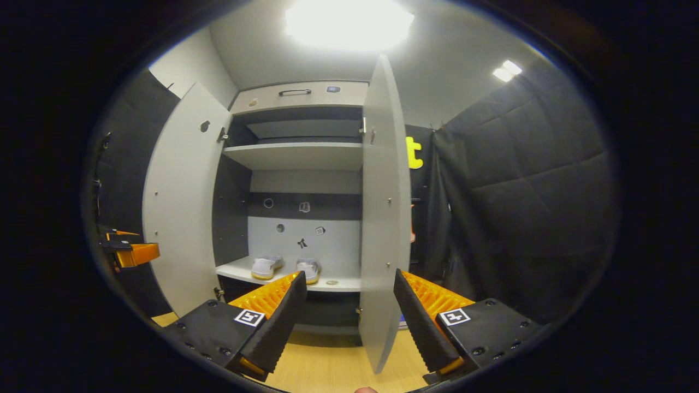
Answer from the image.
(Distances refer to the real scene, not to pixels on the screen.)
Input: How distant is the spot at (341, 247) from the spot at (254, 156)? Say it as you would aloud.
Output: Fifty-two centimetres
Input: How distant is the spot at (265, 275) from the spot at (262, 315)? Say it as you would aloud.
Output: Forty-four centimetres
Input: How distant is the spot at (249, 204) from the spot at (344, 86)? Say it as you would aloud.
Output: Sixty-six centimetres
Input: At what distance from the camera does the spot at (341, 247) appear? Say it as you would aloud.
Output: Sixty-nine centimetres
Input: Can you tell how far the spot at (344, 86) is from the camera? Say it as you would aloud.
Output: Forty-nine centimetres
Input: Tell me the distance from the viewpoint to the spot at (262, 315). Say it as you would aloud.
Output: Six centimetres
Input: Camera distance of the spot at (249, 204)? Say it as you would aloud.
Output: Sixty-eight centimetres
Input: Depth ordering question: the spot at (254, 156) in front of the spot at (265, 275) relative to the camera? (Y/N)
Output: N
